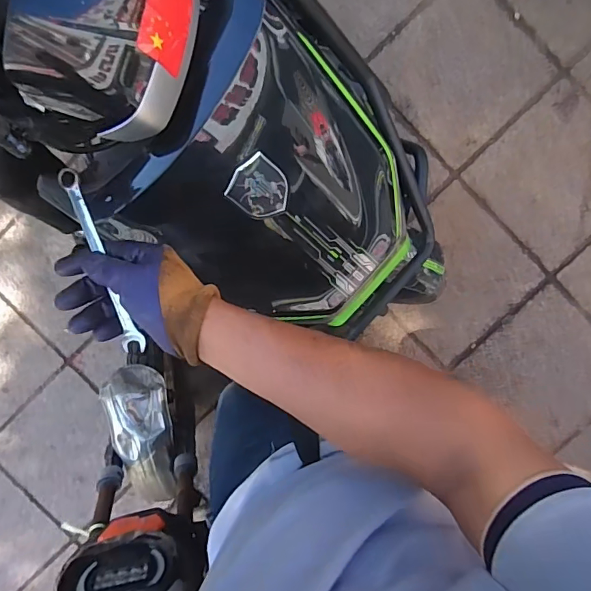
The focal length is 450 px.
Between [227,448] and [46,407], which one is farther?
[46,407]

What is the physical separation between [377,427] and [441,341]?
3.595 ft

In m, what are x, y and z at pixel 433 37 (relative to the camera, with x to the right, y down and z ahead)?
(0.392, -0.732, 1.287)

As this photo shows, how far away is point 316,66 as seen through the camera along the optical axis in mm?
521

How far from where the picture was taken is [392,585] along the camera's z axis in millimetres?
296

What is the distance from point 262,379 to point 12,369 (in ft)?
4.52

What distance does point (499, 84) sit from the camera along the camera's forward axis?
129.6 centimetres

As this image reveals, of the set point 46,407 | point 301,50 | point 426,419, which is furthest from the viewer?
point 46,407

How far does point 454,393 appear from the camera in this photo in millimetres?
318

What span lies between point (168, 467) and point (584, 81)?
1.52 meters

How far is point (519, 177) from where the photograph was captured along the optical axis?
1306 mm

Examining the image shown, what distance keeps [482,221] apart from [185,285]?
1.15 meters

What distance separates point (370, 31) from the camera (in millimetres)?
1274

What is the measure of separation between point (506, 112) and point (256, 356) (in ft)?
4.17

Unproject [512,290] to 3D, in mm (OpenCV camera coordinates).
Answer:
(641, -15, 1340)

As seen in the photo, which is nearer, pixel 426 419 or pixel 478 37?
pixel 426 419

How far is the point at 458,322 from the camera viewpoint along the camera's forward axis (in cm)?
135.9

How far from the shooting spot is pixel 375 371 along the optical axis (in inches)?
13.19

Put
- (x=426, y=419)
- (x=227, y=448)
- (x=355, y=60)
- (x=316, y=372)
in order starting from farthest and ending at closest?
1. (x=227, y=448)
2. (x=355, y=60)
3. (x=316, y=372)
4. (x=426, y=419)

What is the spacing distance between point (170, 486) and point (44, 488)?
706mm

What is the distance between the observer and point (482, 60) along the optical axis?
1.29 meters

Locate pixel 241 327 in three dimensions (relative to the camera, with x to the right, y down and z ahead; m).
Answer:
(-0.044, 0.026, 0.373)

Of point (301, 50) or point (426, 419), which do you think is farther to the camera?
point (301, 50)
